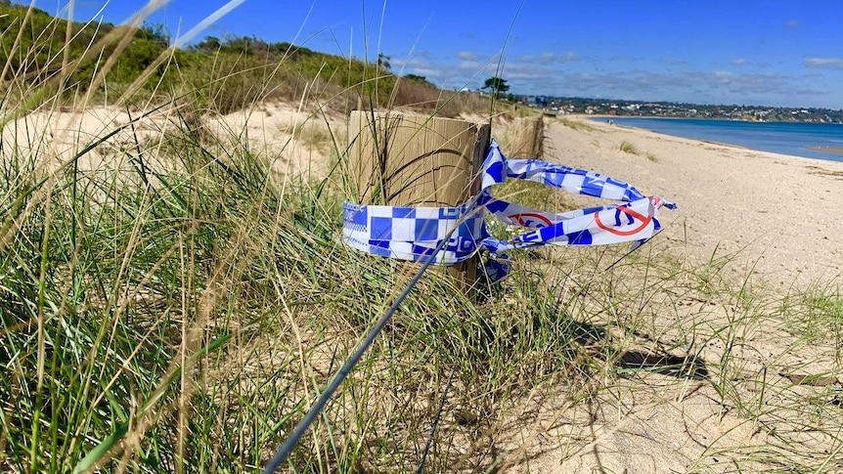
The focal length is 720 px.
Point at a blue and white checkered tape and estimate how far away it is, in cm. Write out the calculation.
Pixel: (471, 226)
Endpoints: (342, 232), (671, 202)
Span in pixels = √((671 − 342)² + (232 − 202)²) = 330 px
True span ≈ 45.6 cm
Distance from the camera = focal length × true span ÷ span in pixels = 720 × 45.6 ÷ 330 = 99.5 cm
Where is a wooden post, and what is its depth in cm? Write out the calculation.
Pixel: (419, 163)
Endpoints: (350, 116), (467, 198)
Span in pixels = √((467 − 350)² + (198 − 116)²) = 143 px
True span ≈ 20.2 cm
Distance from the camera = focal length × true span ÷ span in pixels = 720 × 20.2 ÷ 143 = 101.7 cm
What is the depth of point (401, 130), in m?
1.00
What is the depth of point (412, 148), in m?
1.01
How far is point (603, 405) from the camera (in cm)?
97.4
